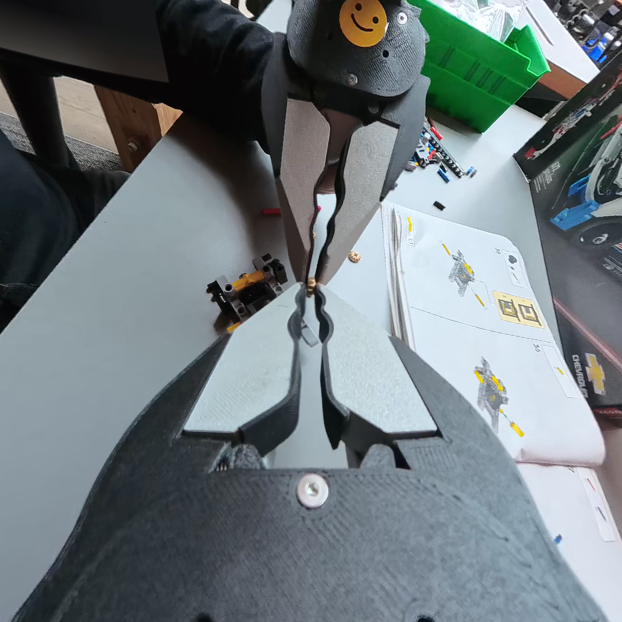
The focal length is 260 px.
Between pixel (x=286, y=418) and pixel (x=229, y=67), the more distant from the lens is pixel (x=229, y=67).
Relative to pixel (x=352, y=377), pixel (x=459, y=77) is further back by 33.4 cm.
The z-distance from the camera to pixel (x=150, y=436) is 6.3 cm.
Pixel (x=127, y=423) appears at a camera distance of 15.7 cm.
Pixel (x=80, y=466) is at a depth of 14.3 cm.
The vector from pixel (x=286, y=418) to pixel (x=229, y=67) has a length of 31.2 cm.
